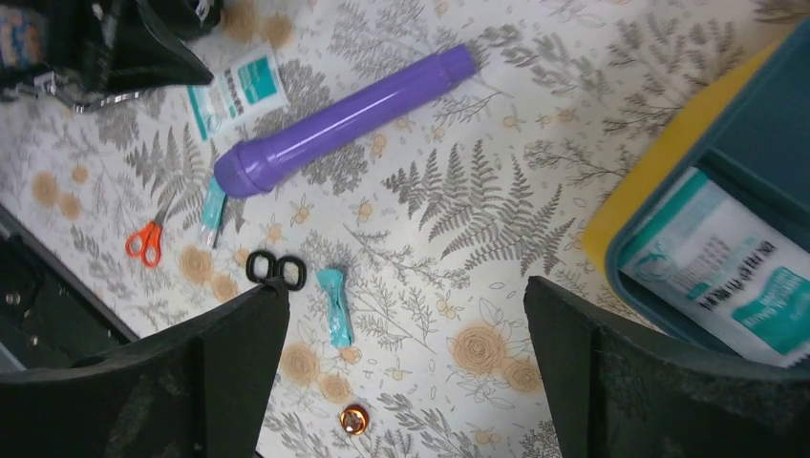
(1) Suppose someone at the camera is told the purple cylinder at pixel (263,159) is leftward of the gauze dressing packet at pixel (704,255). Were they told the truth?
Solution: yes
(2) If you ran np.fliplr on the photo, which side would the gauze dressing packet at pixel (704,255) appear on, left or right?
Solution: left
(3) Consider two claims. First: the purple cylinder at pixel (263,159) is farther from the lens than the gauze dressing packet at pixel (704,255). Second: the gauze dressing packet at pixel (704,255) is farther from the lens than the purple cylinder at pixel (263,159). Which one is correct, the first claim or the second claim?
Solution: the first claim
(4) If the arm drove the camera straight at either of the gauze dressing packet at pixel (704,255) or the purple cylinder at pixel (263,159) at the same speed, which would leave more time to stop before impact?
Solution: the purple cylinder
